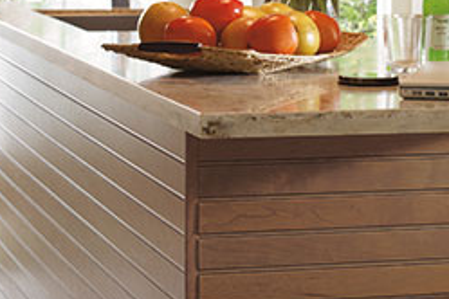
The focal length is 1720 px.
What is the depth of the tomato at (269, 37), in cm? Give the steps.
Endpoints: (247, 36), (298, 36)
Actual size ≈ 8.7 cm
Apparent size = 298 − 247 = 51 px
Distance from the camera = focal length × actual size / apparent size = 1720 × 8.7 / 51 = 293.4 cm
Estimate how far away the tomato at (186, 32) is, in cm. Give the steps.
Endpoints: (164, 28), (216, 34)
Actual size ≈ 8.9 cm
Apparent size = √((216 − 164)² + (34 − 28)²) = 52 px
Distance from the camera = focal length × actual size / apparent size = 1720 × 8.9 / 52 = 294.4 cm
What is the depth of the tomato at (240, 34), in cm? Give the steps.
Endpoints: (247, 12), (235, 50)
Actual size ≈ 6.9 cm
Apparent size = √((247 − 235)² + (50 − 12)²) = 40 px
Distance from the camera = focal length × actual size / apparent size = 1720 × 6.9 / 40 = 296.7 cm
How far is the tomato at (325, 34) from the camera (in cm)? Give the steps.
Endpoints: (318, 11), (331, 52)
Actual size ≈ 7.9 cm
Apparent size = √((331 − 318)² + (52 − 11)²) = 43 px
Distance from the camera = focal length × actual size / apparent size = 1720 × 7.9 / 43 = 316.0 cm
